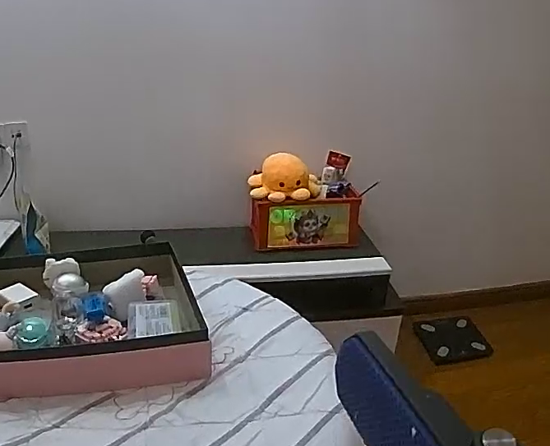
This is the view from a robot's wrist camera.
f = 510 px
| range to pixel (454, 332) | 1.81 m |
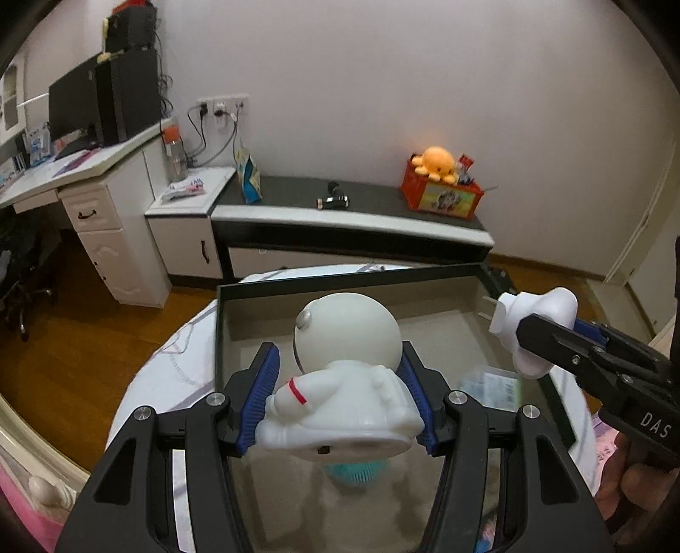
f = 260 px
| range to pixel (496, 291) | 0.24 m |
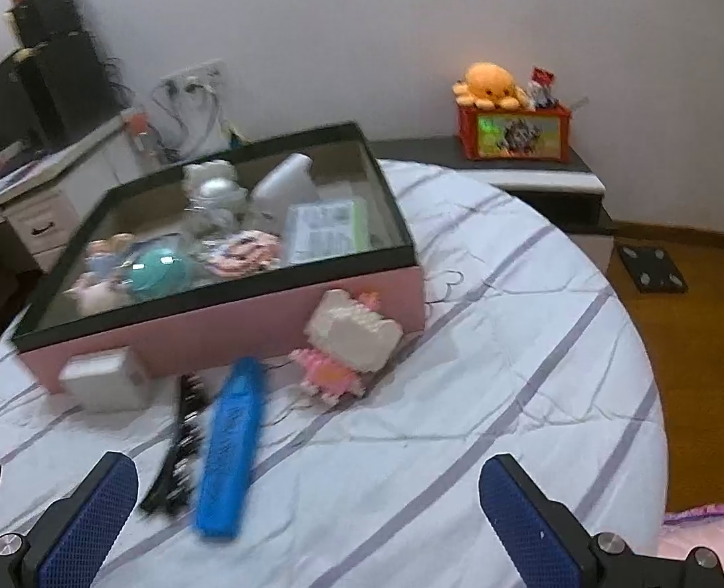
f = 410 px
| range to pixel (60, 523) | 0.06 m |
